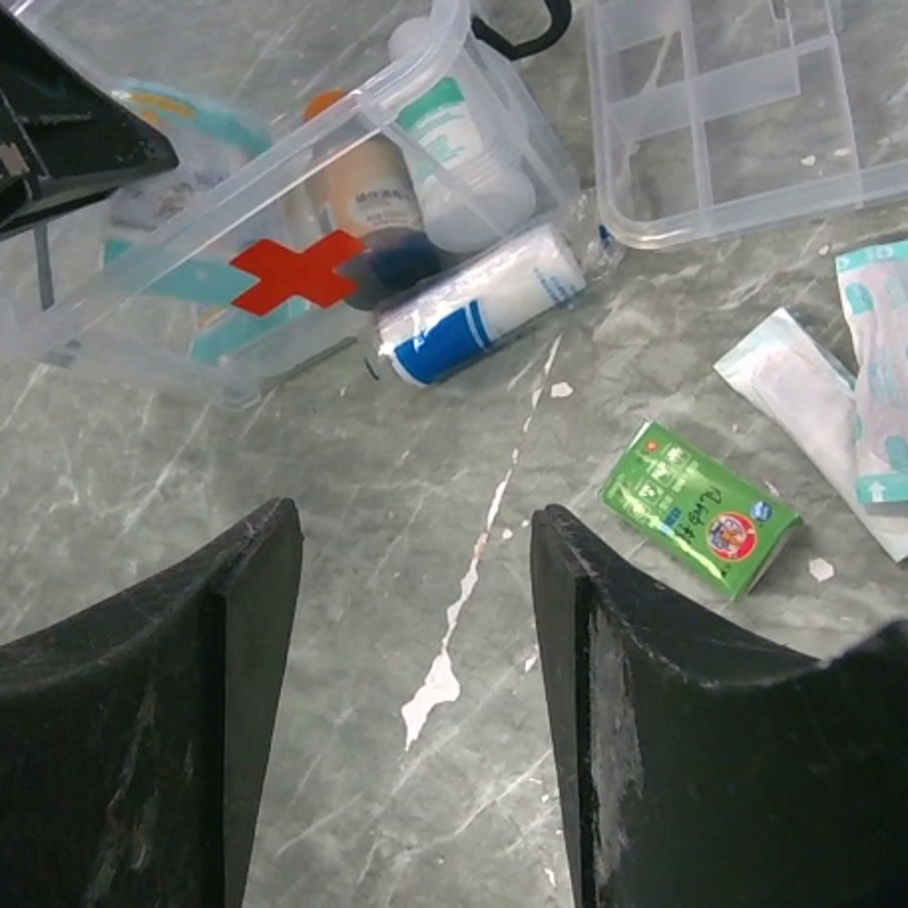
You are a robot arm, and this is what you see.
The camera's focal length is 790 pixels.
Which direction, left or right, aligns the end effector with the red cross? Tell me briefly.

Going by the photo, left.

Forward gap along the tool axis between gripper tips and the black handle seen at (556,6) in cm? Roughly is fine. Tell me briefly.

Roughly 19cm ahead of the tips.

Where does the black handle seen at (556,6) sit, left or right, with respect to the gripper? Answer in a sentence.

I'm going with right.

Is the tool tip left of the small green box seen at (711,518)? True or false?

True

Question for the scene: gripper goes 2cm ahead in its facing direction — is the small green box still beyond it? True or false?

True

